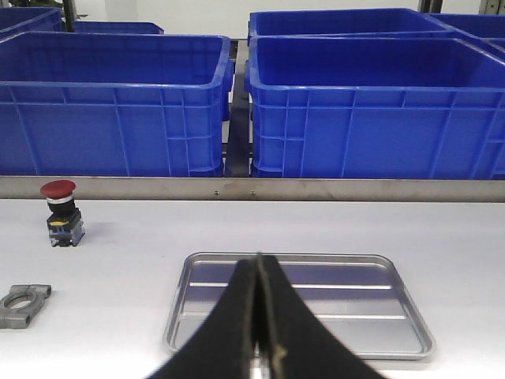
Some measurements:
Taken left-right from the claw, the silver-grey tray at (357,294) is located 0.106 m right.
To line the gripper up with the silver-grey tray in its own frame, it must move 0.182 m down.
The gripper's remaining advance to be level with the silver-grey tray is 0.242 m.
